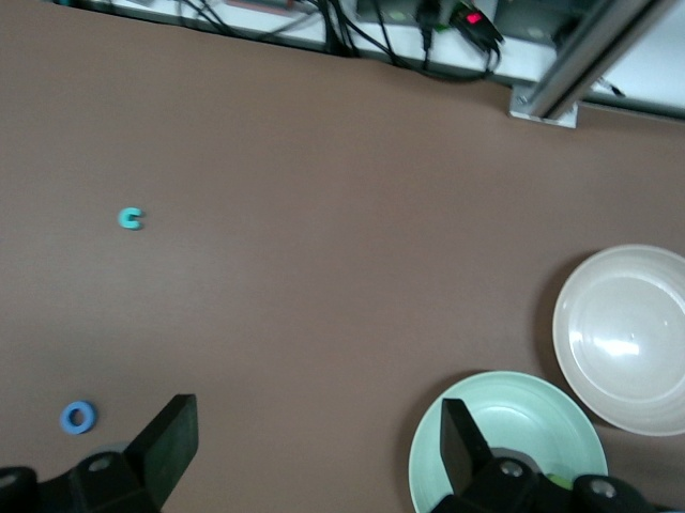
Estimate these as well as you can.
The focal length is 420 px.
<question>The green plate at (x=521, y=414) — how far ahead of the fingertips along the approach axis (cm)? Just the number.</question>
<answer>25.1</answer>
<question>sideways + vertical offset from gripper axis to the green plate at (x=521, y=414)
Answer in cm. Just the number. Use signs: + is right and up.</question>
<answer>[+19.1, -11.8]</answer>
